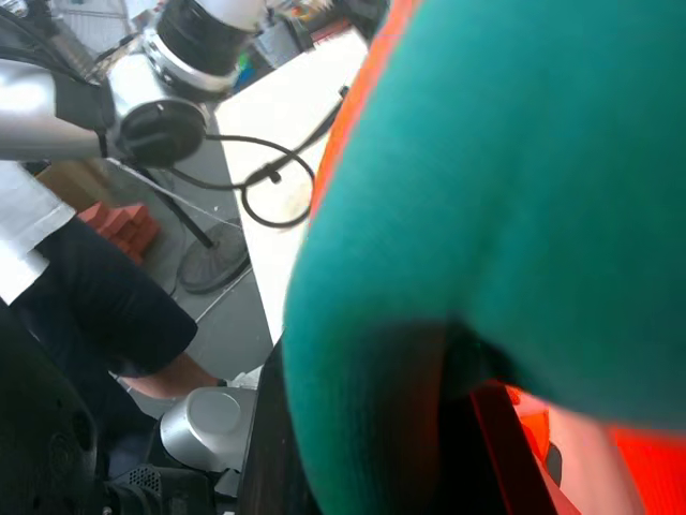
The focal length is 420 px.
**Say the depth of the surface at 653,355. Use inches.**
The surface at 653,355 appears at a camera distance of 2.1 inches.

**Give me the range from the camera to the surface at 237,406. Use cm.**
From where the picture was taken, the surface at 237,406 is about 41.9 centimetres away.

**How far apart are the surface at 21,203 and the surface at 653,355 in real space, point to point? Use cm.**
The real-world distance between the surface at 21,203 and the surface at 653,355 is approximately 75.1 centimetres.

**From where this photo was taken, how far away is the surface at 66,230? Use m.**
The range from the camera to the surface at 66,230 is 0.673 metres.

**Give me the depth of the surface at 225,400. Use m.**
The surface at 225,400 sits 0.414 metres from the camera.

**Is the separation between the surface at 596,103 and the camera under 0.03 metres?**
no

